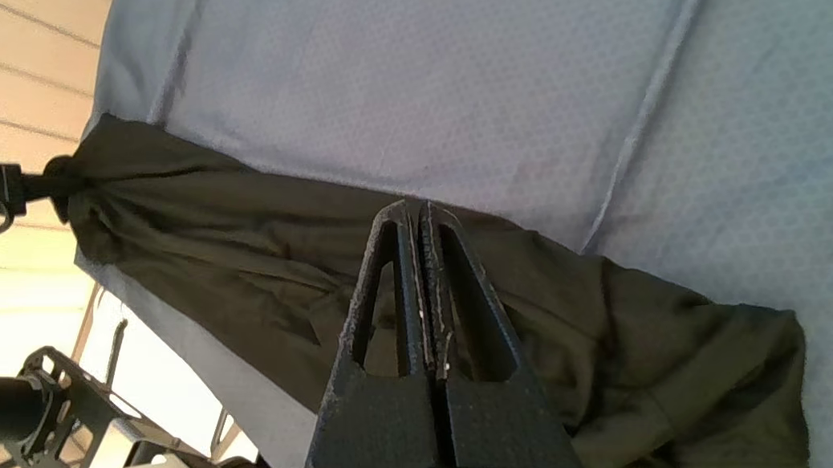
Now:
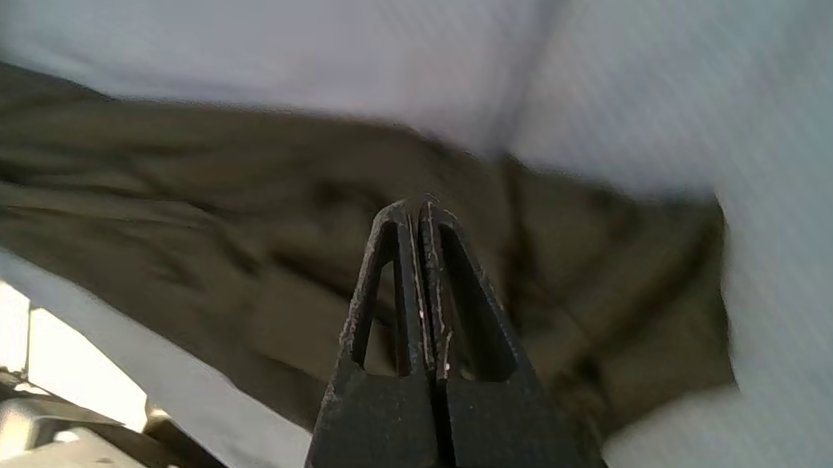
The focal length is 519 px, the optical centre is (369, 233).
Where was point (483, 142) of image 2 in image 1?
[583, 250]
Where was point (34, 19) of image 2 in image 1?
[203, 102]
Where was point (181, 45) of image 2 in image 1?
[323, 135]
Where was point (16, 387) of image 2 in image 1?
[120, 408]
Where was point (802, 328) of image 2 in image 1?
out of view
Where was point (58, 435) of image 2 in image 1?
[153, 458]
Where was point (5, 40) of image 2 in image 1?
[176, 116]
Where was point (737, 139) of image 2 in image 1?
[819, 268]
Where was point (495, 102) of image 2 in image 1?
[595, 212]
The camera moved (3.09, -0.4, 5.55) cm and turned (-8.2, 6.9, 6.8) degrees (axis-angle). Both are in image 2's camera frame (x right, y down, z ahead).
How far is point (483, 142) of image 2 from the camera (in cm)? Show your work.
In image 1: (583, 250)
Lens distortion: small
With the camera's turn undone = (583, 250) rotated by (8.2, -6.9, -6.8) degrees = (511, 155)
Shift in x = 511 - 483 = 28 px
Pixels from centre = 511 - 369 = 142 px
Depth = (focal length * move right - pixels from centre * move ahead) / shift = (519 * 3.09 - 142 * 5.55) / 28 = (1603.71 - 788.1) / 28 = 815.61 / 28 = 29.1 cm
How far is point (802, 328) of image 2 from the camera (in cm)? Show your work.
In image 1: out of view, so can't triangulate
Depth by eye ≈ 22.8 cm
